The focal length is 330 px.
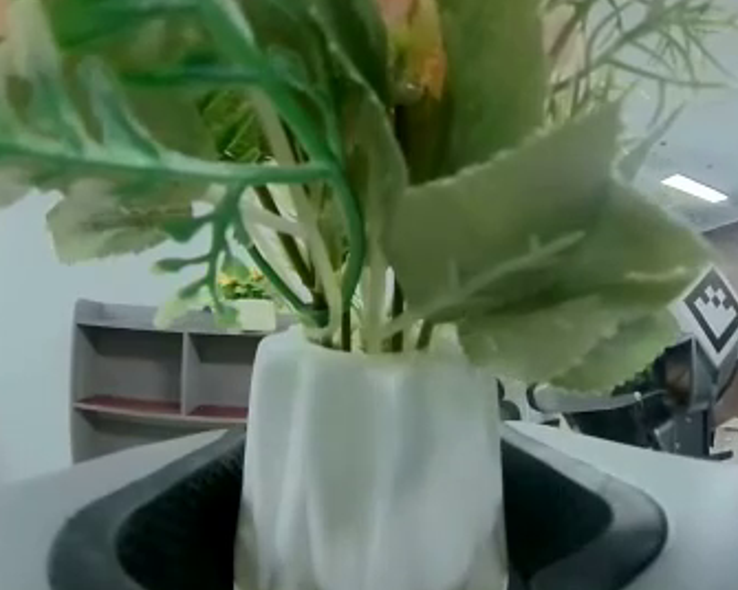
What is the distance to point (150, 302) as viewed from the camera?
82.8 centimetres

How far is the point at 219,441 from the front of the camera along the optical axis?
93 mm

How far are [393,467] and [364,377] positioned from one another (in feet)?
0.08

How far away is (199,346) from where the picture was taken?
2.711ft

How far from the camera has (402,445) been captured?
0.08 meters

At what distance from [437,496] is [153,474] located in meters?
0.07

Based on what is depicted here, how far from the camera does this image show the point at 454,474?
7.9 cm

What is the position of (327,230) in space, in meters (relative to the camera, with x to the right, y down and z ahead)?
(-0.011, -0.017, 0.084)

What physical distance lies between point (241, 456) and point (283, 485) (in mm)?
21

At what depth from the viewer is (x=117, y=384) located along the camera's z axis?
0.77 meters

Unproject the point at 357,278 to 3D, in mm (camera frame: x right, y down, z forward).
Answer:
(-3, -4, 85)

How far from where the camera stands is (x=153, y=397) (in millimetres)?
786

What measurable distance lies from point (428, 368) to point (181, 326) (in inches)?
31.52

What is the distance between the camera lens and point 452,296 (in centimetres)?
7.6

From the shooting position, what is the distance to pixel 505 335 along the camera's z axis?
2.93 inches

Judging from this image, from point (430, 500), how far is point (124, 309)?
0.99 metres

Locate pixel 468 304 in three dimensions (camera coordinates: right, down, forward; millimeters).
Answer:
(23, 3, 76)
